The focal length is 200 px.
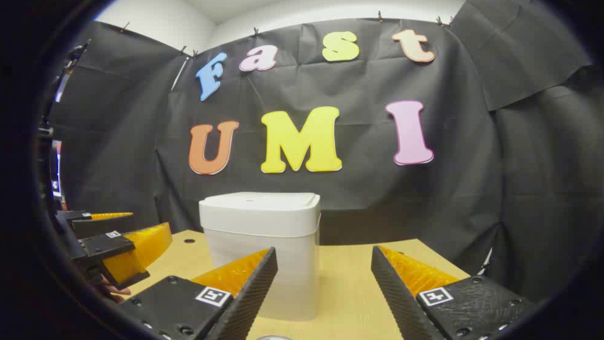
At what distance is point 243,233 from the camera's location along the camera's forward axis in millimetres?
275

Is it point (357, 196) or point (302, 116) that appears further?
point (302, 116)

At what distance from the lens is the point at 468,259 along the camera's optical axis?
55.7cm

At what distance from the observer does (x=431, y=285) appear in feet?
0.242

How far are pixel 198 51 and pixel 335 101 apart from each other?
4.651 ft

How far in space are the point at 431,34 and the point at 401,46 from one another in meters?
0.226

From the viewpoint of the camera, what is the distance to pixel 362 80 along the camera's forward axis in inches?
30.62

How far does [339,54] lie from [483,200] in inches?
41.21

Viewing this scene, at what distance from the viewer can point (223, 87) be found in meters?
0.981

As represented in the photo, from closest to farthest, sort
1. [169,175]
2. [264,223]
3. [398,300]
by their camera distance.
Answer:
1. [398,300]
2. [264,223]
3. [169,175]

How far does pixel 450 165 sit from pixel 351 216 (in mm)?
474

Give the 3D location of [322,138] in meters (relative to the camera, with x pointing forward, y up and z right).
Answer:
(0.798, 0.149, 0.082)

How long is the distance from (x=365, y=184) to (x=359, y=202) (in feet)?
0.282

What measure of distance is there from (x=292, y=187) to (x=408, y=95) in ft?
2.203

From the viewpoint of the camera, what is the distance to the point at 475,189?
1.860 feet

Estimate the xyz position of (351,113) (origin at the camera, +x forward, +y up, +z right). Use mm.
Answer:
(773, 273, 207)

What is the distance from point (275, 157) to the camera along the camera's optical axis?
2.795ft

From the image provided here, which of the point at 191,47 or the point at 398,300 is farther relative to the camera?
the point at 191,47

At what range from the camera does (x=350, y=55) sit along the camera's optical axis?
2.609 feet

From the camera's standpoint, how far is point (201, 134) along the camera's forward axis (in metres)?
0.970

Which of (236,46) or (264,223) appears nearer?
(264,223)

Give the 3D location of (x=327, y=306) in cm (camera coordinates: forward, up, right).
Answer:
(35.1, -36.6, 4.6)

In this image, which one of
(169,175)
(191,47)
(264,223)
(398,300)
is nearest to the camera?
(398,300)
